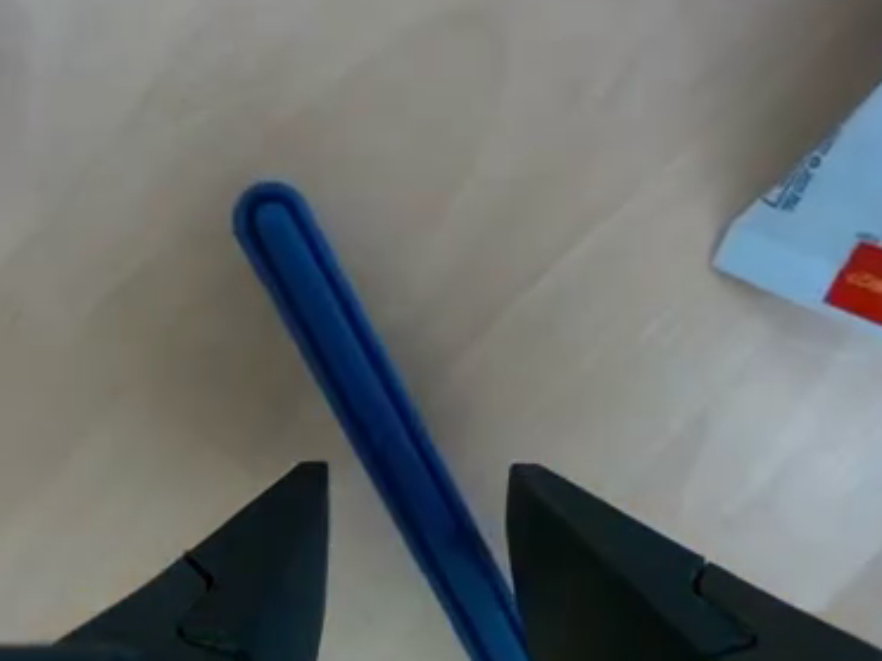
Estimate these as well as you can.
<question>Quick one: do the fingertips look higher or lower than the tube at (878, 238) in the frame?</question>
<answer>lower</answer>
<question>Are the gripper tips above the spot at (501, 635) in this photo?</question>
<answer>yes</answer>
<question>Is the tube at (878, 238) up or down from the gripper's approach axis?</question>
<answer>up</answer>
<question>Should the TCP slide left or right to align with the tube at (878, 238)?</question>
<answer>right</answer>
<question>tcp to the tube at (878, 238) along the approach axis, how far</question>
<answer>approximately 1.0 cm</answer>
